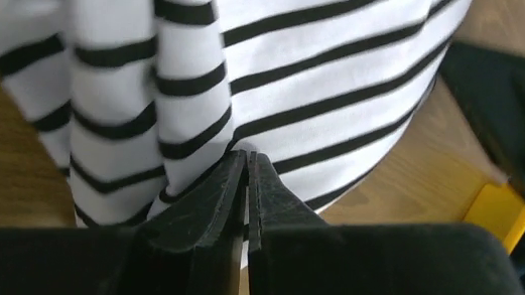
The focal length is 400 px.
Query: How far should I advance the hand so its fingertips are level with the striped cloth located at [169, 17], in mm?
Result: approximately 7 mm
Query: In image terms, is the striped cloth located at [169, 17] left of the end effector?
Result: yes
